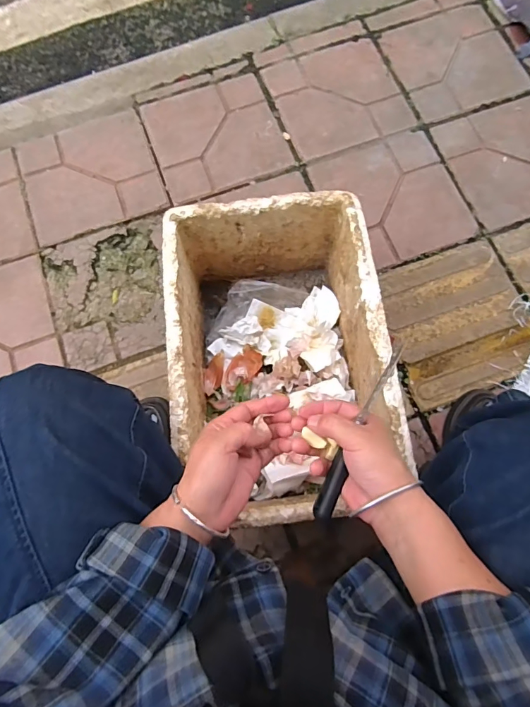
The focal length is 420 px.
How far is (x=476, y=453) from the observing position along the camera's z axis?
0.40m

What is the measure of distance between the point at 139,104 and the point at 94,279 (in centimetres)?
45.7

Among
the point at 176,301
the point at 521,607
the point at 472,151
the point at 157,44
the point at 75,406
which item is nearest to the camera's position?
the point at 521,607

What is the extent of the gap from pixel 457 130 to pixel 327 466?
3.066 ft

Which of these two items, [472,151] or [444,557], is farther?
[472,151]

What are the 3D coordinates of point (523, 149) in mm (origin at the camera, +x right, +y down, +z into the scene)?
(585, -461, 963)

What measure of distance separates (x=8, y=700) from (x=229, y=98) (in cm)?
111.0

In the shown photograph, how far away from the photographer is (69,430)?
362 millimetres

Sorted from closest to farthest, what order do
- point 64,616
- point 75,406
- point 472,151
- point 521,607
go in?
1. point 521,607
2. point 64,616
3. point 75,406
4. point 472,151

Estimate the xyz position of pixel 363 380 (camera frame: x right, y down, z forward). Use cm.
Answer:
(15.7, 4.3, 67.4)

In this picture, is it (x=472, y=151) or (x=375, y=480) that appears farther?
(x=472, y=151)

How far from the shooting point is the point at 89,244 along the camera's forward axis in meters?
0.92

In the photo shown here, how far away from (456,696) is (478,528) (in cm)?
11.5

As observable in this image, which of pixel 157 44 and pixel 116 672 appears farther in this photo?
pixel 157 44

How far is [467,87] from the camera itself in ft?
3.31

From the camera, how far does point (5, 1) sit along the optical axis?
3.811 feet

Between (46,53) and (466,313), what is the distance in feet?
4.07

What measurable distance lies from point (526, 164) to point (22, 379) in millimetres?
1077

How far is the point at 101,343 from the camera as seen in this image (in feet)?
2.83

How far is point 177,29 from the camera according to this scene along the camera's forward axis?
3.744ft

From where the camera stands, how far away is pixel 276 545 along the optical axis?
0.75m

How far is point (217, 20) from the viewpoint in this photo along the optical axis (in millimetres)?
1148

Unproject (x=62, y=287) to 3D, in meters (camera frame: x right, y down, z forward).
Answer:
(-0.428, -0.139, 0.898)
